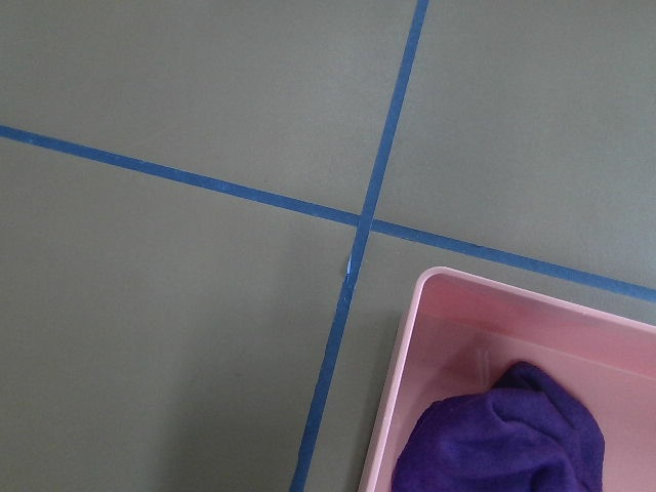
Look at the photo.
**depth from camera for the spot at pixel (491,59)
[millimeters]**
424 mm

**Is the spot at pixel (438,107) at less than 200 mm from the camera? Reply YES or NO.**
NO

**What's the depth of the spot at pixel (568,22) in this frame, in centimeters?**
43.6 cm

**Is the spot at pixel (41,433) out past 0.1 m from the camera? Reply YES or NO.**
YES

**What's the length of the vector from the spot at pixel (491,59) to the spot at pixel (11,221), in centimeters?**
42.9 cm

